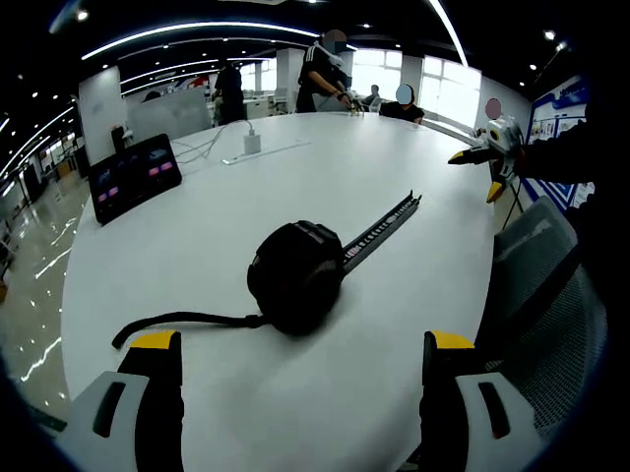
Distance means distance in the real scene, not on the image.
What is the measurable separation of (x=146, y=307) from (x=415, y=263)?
0.351 m

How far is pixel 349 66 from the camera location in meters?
4.539

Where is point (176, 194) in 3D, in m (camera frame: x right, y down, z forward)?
(-0.285, -0.097, 0.374)

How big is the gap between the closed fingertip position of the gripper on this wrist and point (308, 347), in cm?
7.1

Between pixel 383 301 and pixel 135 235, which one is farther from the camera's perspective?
pixel 135 235

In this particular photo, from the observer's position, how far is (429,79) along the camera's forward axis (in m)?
3.548

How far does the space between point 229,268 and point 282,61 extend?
682.1 cm

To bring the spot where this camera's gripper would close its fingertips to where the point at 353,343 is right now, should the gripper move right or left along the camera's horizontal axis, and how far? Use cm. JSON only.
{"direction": "right", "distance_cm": 3.9}

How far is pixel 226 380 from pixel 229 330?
0.050m

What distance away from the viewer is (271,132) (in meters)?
0.772

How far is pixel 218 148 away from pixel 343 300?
2.086 ft

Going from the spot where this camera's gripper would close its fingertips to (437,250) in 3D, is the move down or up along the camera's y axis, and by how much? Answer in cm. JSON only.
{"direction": "up", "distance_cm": 4.2}

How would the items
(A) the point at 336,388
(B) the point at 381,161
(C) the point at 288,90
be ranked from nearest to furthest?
(A) the point at 336,388
(B) the point at 381,161
(C) the point at 288,90

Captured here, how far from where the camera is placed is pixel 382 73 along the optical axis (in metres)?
4.252

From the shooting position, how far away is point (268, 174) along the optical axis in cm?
43.6

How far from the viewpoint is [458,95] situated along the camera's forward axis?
10.647 ft

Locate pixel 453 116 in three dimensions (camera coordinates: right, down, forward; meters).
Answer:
(3.655, -3.138, 3.664)

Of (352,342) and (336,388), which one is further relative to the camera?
(352,342)

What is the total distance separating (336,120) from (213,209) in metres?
1.039

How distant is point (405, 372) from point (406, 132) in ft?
4.286

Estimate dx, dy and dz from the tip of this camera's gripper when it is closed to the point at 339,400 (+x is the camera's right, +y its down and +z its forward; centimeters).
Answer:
(2.2, 7.9, 2.2)

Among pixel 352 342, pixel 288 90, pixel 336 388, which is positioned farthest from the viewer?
pixel 288 90

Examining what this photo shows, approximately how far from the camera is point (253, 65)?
15.138 ft

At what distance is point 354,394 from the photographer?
142mm

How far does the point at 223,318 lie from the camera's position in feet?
0.573

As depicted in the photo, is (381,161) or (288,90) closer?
(381,161)

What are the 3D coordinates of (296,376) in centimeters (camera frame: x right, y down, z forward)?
(-1.1, 11.8, 15.2)
